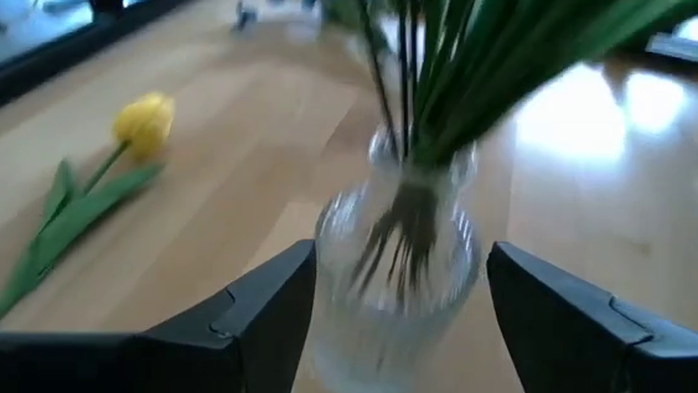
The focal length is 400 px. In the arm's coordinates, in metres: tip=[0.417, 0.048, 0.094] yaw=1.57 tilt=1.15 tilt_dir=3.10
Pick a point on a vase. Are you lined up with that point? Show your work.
Vase: at (399, 272)
Spot straight below the gripper: (383, 306)
Gap right in the image ~ 0.003 m
Gap up in the image ~ 0.005 m
Image right, in the arm's axes = (cos(yaw), sin(yaw)) = (cos(1.57), sin(1.57)) = (0.001, 1.000)
Image up, in the arm's axes = (-sin(yaw), cos(yaw)) = (-1.000, 0.001)
Move = gap right * image right + gap up * image up = 0.003 * (0.001, 1.000) + 0.005 * (-1.000, 0.001) = (-0.005, 0.003) m
Goal = tip + move = (0.417, 0.048) + (-0.005, 0.003) = (0.412, 0.051) m
Length of the move = sqrt((-0.005)**2 + 0.003**2) = 0.006 m
Lined up (within 0.02 m)? 0.006 < 0.02, so yes
